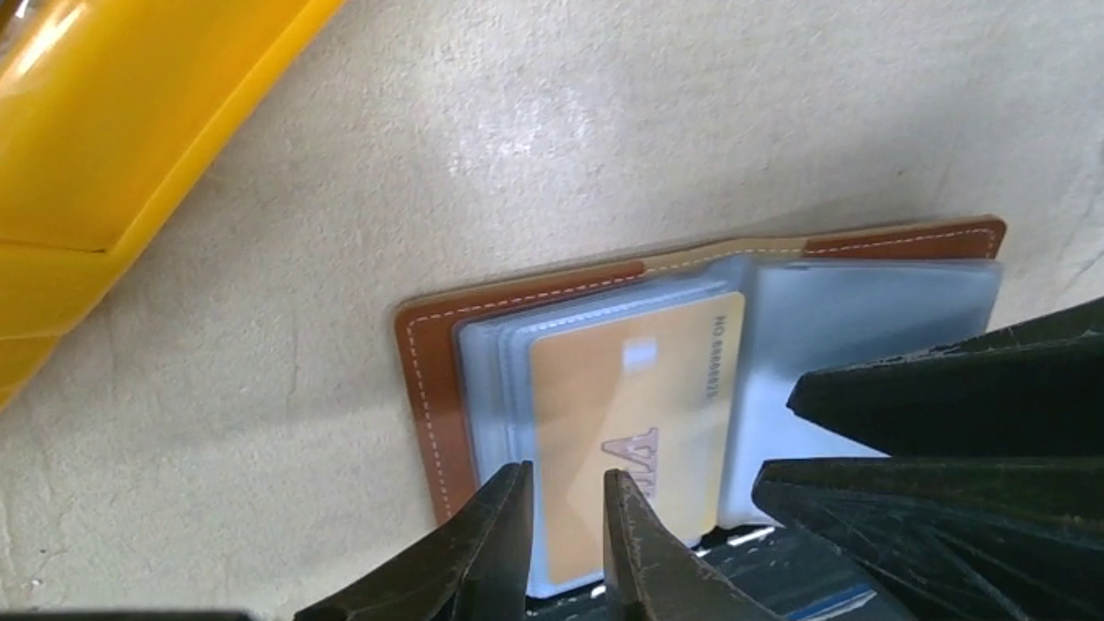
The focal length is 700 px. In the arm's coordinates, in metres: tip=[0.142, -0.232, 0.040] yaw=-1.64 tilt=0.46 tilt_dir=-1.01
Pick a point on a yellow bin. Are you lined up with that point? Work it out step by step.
Yellow bin: pixel (70, 125)
Going straight down, the gripper lands at: (530, 412)
Offset right in the image ≈ -0.059 m
Offset up in the image ≈ 0.082 m
Image right, in the arm's axes = (cos(yaw), sin(yaw)) = (cos(-1.64), sin(-1.64)) = (-0.069, -0.998)
Image up, in the arm's axes = (-sin(yaw), cos(yaw)) = (0.998, -0.069)
Move = offset right × image right + offset up × image up = -0.059 × (-0.069, -0.998) + 0.082 × (0.998, -0.069) = (0.086, 0.053) m
New position = tip + move = (0.142, -0.232) + (0.086, 0.053) = (0.228, -0.179) m
Distance to move = √(0.086² + 0.053²) = 0.101 m
Lined up (within 0.02 m)? 0.101 ≥ 0.02, so no
